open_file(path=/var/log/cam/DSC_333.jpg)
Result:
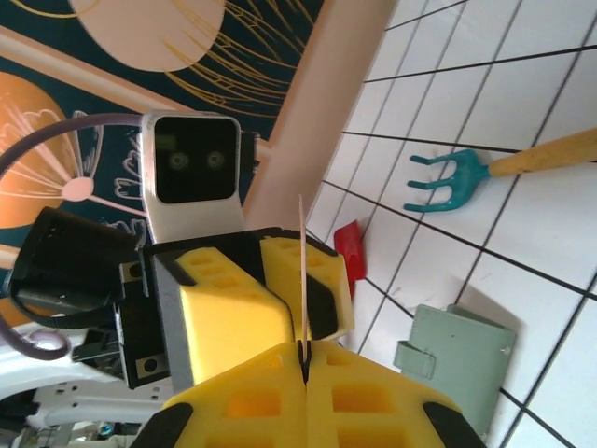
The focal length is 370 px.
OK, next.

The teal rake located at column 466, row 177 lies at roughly 392 mm from the camera.
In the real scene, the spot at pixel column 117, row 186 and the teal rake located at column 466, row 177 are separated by 582 mm, point to point.
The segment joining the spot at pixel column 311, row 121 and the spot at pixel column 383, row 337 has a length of 476 mm.
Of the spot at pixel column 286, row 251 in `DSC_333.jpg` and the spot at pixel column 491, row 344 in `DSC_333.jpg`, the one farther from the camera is the spot at pixel column 491, row 344 in `DSC_333.jpg`.
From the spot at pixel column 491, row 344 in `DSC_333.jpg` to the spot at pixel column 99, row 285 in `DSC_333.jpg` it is 305 mm.
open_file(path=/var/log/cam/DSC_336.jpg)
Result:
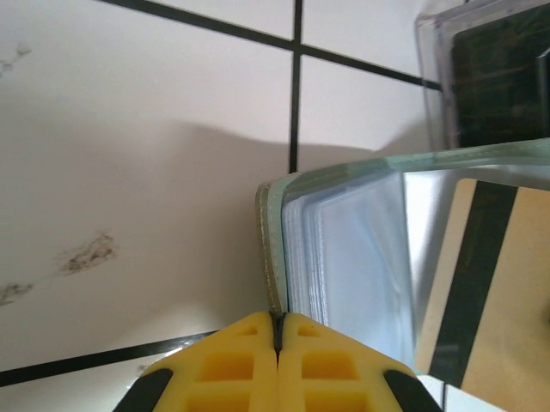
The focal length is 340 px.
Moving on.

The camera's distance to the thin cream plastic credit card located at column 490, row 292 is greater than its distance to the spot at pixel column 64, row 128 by 38 mm.
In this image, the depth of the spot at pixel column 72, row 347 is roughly 92 mm.
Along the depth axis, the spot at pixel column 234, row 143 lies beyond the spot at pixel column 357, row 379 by 49 mm.
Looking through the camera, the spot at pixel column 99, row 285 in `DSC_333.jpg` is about 223 mm away.
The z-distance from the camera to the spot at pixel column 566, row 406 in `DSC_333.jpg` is 260 mm.
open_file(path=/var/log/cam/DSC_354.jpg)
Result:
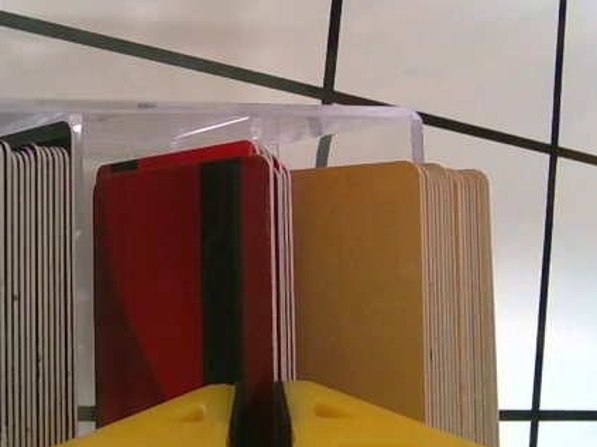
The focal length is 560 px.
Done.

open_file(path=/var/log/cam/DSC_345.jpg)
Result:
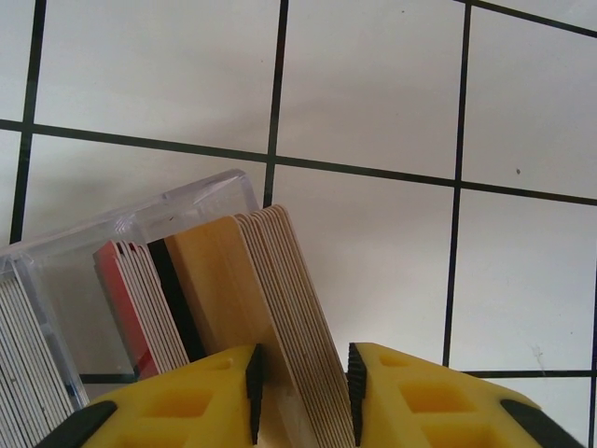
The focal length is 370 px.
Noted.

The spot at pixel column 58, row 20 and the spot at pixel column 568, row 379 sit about 311 mm from each other.
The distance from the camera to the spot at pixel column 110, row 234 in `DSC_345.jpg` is 153 mm.
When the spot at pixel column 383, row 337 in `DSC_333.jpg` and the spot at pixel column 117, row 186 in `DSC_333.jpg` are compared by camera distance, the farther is the spot at pixel column 117, row 186 in `DSC_333.jpg`.
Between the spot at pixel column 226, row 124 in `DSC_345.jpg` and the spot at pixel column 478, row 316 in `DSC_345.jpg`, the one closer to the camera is the spot at pixel column 226, row 124 in `DSC_345.jpg`.
